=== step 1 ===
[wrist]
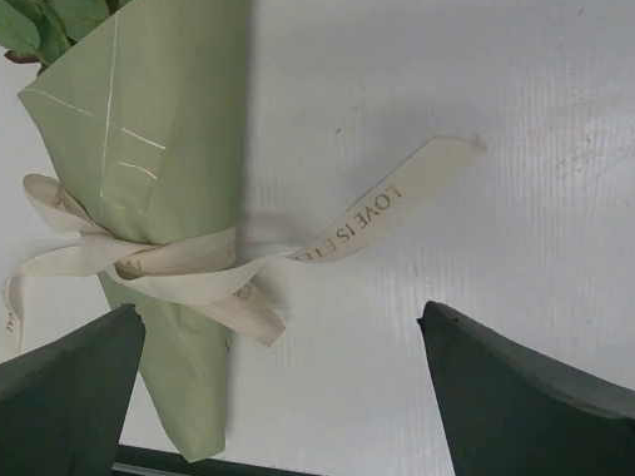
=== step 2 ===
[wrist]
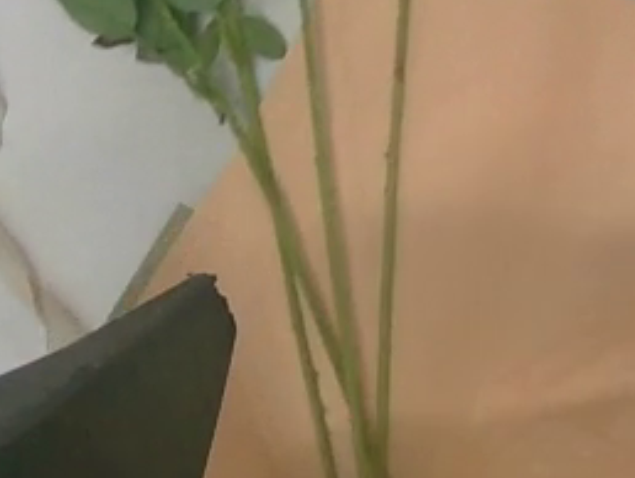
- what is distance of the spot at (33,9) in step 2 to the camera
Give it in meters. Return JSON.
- {"result_m": 0.597}
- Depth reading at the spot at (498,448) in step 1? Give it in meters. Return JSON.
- {"result_m": 0.098}
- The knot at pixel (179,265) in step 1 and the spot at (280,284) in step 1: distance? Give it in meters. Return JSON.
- {"result_m": 0.077}
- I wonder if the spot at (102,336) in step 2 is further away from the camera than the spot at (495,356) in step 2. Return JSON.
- {"result": false}
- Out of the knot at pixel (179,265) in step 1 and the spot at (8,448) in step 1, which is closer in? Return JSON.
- {"result": "spot at (8,448) in step 1"}
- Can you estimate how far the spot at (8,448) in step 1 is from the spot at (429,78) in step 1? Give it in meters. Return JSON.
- {"result_m": 0.271}
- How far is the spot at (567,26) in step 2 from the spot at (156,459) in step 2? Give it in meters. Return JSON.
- {"result_m": 0.364}
